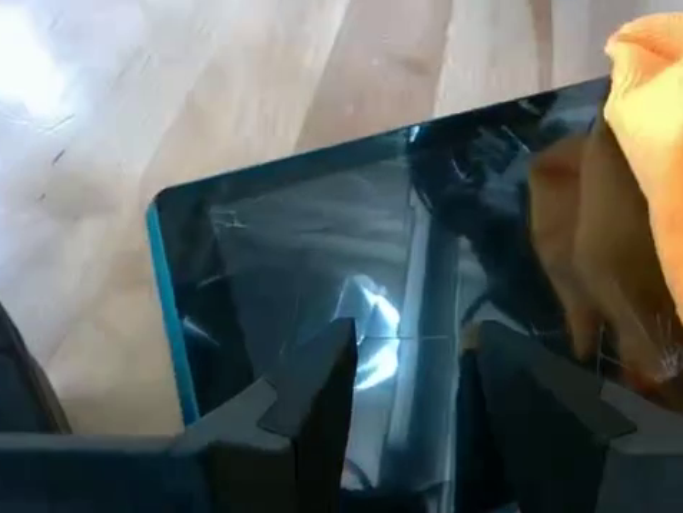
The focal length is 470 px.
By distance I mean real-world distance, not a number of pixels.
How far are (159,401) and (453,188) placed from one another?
102 millimetres

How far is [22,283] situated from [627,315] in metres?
0.166

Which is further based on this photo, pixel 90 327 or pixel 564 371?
pixel 90 327

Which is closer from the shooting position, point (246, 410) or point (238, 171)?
point (246, 410)

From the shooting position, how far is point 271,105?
0.534ft

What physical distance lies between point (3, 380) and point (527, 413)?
93 mm

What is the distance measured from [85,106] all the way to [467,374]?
15.2 cm

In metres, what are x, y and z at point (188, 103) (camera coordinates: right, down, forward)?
(-0.052, -0.053, 0.163)

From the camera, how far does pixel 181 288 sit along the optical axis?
129mm

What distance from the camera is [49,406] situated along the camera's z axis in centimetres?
8.8

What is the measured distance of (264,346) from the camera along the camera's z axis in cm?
12.3

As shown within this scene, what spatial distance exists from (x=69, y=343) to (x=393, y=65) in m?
0.139

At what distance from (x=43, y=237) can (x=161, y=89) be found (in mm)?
65

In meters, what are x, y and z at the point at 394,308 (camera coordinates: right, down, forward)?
(0.015, 0.014, 0.127)

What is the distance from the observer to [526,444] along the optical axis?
0.255ft

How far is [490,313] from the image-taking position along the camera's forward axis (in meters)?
0.125

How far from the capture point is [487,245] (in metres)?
0.135

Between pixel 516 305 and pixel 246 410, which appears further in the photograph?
pixel 516 305

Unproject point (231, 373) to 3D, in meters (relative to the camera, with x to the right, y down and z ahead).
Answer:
(-0.028, 0.030, 0.119)

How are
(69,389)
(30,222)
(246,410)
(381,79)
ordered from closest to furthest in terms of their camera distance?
(246,410)
(69,389)
(30,222)
(381,79)

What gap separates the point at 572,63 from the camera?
0.175 meters

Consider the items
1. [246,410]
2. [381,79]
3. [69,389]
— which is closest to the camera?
[246,410]

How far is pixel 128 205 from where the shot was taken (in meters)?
0.142
